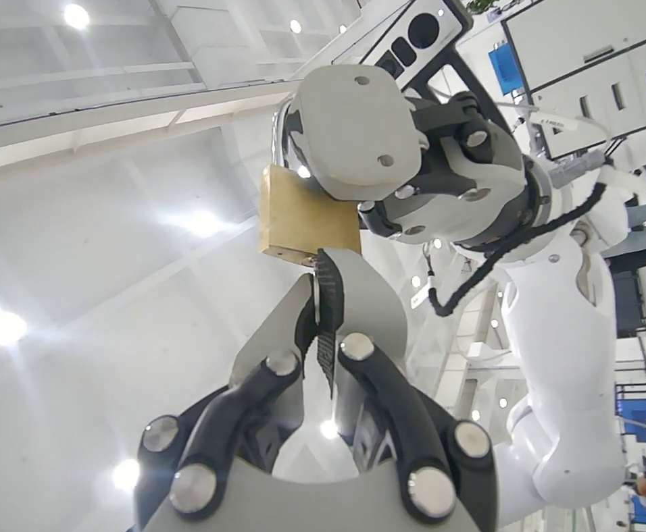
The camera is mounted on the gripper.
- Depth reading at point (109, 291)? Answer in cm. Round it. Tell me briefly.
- The image puts point (109, 291) at a depth of 259 cm.
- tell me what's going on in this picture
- a gripper with two grey fingers reaches up from the bottom toward a brass-coloured block held by another robot's gripper. the other robot's white arm runs down the right side, and a white ceiling with bright lights fills much of the background.
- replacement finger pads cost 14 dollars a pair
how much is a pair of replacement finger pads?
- a pair of replacement finger pads costs 14 dollars.
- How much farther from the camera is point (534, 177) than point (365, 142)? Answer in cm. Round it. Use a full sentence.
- Taking point (365, 142) as the reference, point (534, 177) is farther away by 7 cm.
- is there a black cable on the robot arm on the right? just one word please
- yes
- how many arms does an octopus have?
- an octopus has eight arms.
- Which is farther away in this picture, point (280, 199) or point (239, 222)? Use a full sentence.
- Comparing point (239, 222) and point (280, 199), the more distant object is point (239, 222).
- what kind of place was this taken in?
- it looks like a big, bright indoor space with a white ceiling and lots of lights.
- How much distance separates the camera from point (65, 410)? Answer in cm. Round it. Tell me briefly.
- Along the camera's viewing axis, point (65, 410) is 216 cm out.
